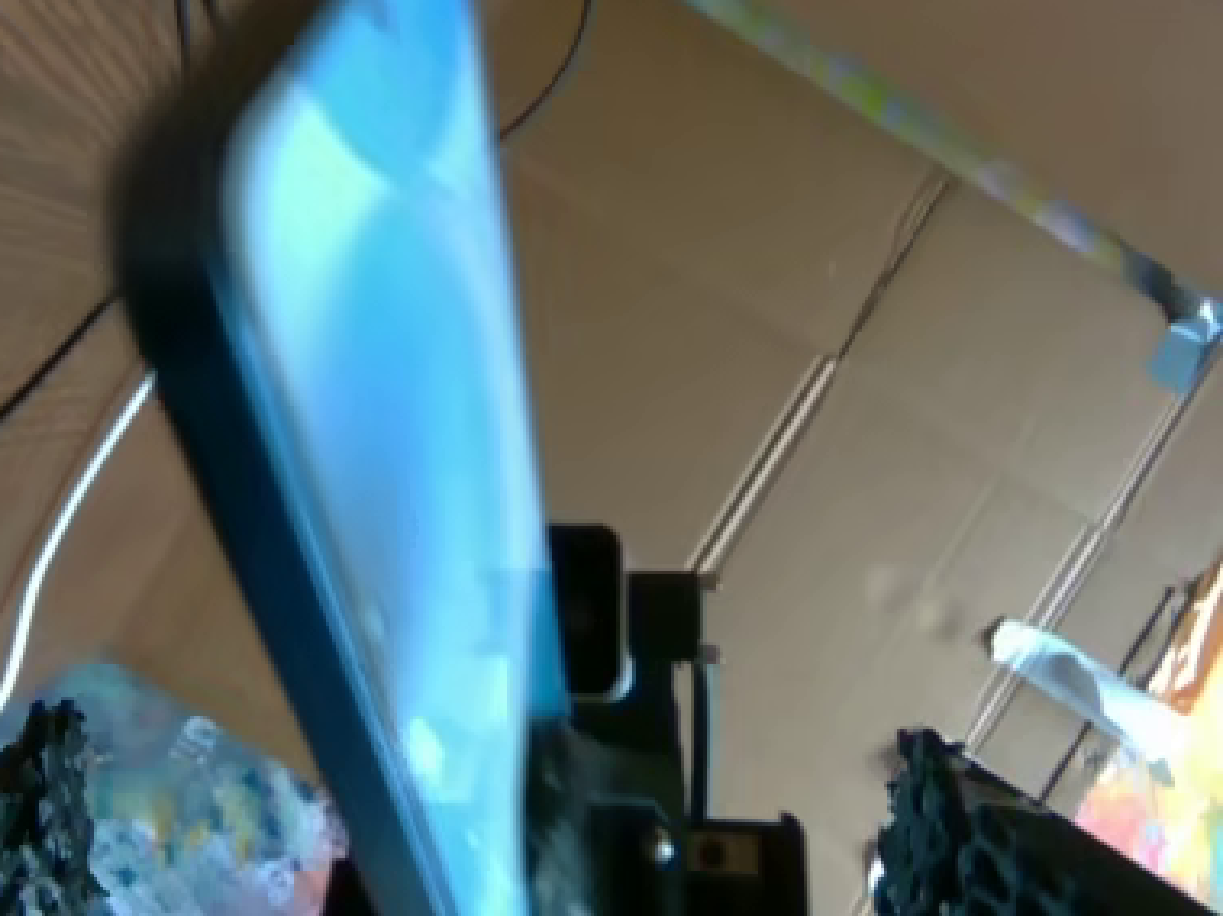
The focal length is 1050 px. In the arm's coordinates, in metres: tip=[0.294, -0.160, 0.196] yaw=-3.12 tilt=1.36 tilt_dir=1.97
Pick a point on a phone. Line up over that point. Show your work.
Phone: pixel (311, 214)
Going straight down, the gripper lands at: (433, 756)
Gap right in the picture ≈ 0.035 m (measured parallel to the ground, though from here the point appears left of the landing spot)
Gap up in the picture ≈ 0.024 m
Picture right, in the arm's axes = (cos(yaw), sin(yaw)) = (cos(-3.12), sin(-3.12)) = (-1.000, -0.022)
Picture up, in the arm's axes = (-sin(yaw), cos(yaw)) = (0.022, -1.000)
Move = gap right × picture right + gap up × picture up = 0.035 × (-1.000, -0.022) + 0.024 × (0.022, -1.000) = (-0.034, -0.025) m
New position = tip + move = (0.294, -0.160) + (-0.034, -0.025) = (0.260, -0.185) m
Distance to move = √((-0.034)² + (-0.025)²) = 0.042 m
Already lined up (within 0.02 m)? 0.042 ≥ 0.02, so no
